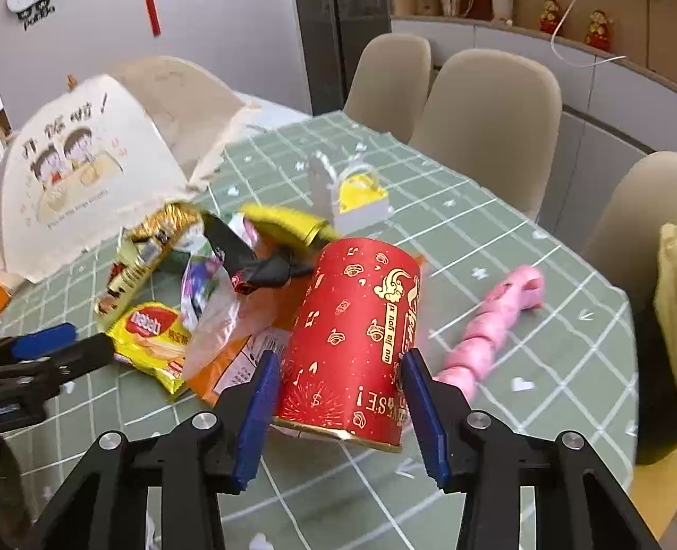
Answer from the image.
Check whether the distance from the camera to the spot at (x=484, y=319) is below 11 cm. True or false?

False.

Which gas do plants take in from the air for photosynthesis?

Carbon dioxide

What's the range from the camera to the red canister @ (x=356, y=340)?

11.5 cm.

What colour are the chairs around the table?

The chairs are beige.

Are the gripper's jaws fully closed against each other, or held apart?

Held apart, around an object

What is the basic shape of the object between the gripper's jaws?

A cylinder

